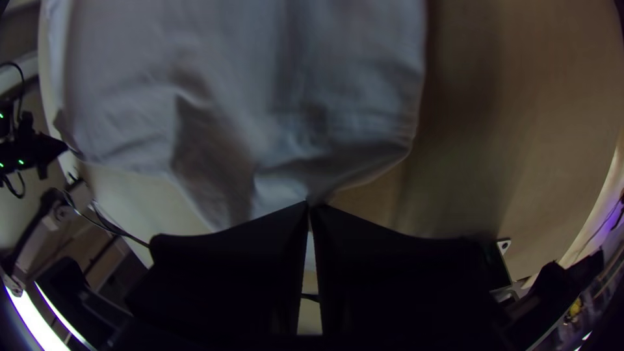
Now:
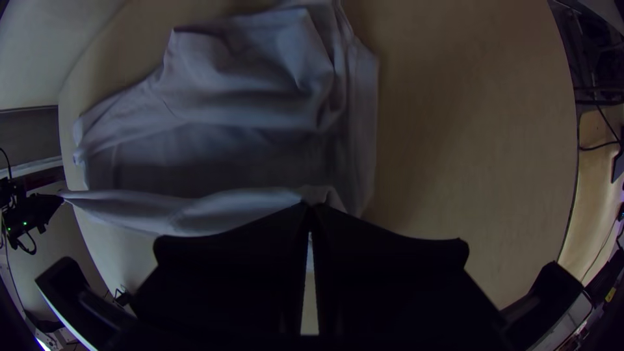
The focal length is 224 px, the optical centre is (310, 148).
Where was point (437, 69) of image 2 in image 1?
out of view
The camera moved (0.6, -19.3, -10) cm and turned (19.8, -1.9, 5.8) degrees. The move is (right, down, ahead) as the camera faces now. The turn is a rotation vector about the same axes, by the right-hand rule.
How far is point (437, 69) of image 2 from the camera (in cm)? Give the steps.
In image 1: out of view, so can't triangulate
Depth by eye ≈ 16.7 cm
